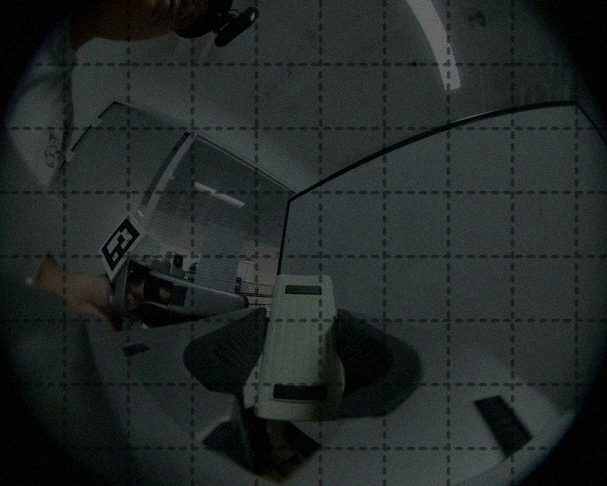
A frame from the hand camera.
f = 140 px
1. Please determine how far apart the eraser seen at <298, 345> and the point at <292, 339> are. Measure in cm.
0.6
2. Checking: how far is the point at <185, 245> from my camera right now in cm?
84.7
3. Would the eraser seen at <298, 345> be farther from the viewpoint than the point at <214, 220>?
no
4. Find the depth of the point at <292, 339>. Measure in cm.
8.6
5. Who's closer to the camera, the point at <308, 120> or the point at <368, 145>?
point at <308, 120>
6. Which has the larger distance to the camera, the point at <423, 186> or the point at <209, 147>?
point at <209, 147>
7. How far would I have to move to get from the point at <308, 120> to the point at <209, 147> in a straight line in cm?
159.3
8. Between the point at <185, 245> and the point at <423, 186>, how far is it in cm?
126.5
